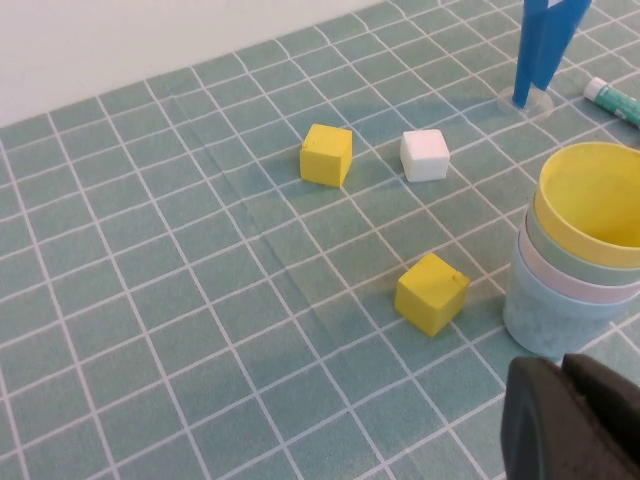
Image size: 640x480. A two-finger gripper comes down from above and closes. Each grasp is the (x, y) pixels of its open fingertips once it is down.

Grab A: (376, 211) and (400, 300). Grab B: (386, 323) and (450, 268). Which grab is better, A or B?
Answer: B

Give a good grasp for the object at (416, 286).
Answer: [[396, 342], [457, 264]]

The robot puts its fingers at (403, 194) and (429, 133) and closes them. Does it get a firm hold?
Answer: Yes

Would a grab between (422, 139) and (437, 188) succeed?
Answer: Yes

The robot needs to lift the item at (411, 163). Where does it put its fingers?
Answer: [[390, 167], [453, 159]]

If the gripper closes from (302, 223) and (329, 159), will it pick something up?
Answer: No

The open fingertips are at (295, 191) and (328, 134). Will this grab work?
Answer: Yes

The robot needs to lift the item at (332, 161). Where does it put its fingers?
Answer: [[295, 157], [360, 172]]

